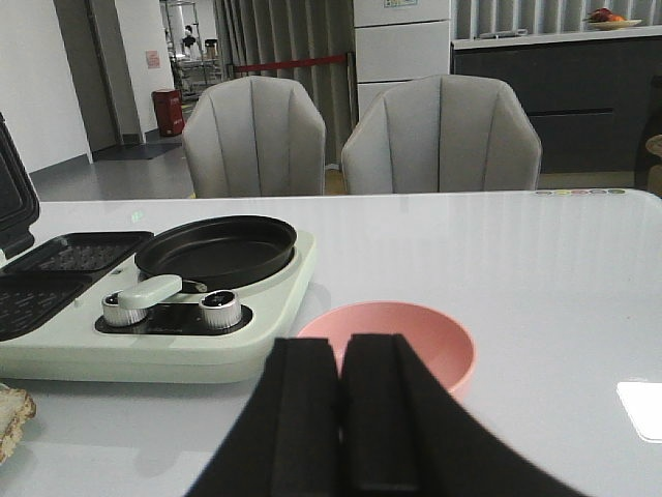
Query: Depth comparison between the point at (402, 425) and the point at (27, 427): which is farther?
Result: The point at (27, 427).
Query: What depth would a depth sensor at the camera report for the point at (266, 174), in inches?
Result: Approx. 73.1in.
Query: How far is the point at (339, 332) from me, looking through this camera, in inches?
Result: Approx. 16.3in.
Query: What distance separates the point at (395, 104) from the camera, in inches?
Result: Approx. 52.4in.
